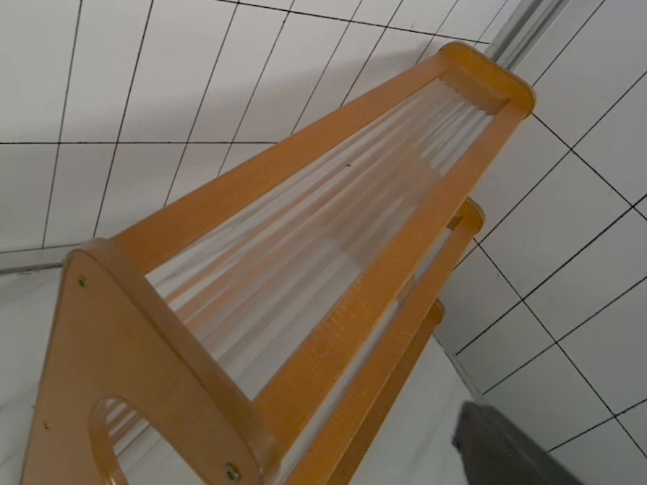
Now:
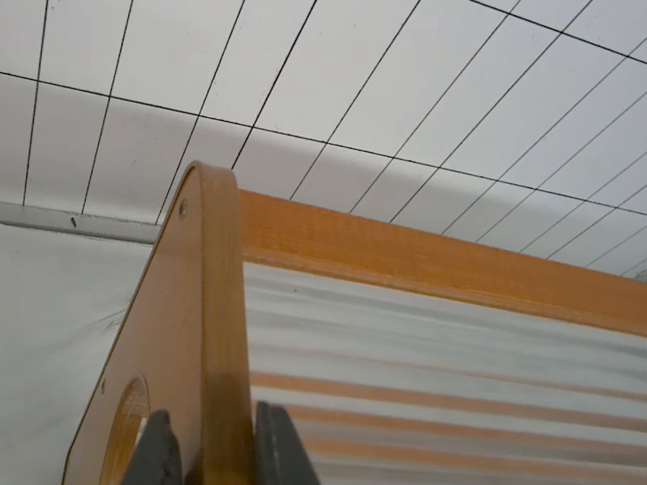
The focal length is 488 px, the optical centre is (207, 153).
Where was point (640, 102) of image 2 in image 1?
[275, 40]
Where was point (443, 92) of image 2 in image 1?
[65, 67]
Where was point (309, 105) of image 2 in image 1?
out of view
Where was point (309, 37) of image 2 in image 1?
out of view
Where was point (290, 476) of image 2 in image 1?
on the gripper
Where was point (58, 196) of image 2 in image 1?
out of view
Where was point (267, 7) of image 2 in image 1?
out of view
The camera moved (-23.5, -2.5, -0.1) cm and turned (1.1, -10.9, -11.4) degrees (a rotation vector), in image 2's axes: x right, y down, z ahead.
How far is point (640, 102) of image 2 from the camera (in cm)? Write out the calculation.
Match in image 1: (275, 40)
Lens distortion: small, but non-square pixels can throw off triangulation
Depth by eye ≈ 46.3 cm
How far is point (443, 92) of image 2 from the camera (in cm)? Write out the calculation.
Match in image 1: (65, 67)
Lens distortion: small
Corrected for the turn = (65, 67) rotated by (-1.1, 10.9, 11.4) degrees = (179, 63)
Disparity in x = 179 − 443 = -264 px
Pixels from centre = 179 − 207 = -28 px
Depth = (focal length × move right − pixels from centre × move ahead) ÷ disparity = (488 × (-23.5) − (-28) × (-0.1)) ÷ (-264) = (-11468 − 2.8) ÷ (-264) = -11470.8 ÷ (-264) = 43.4 cm
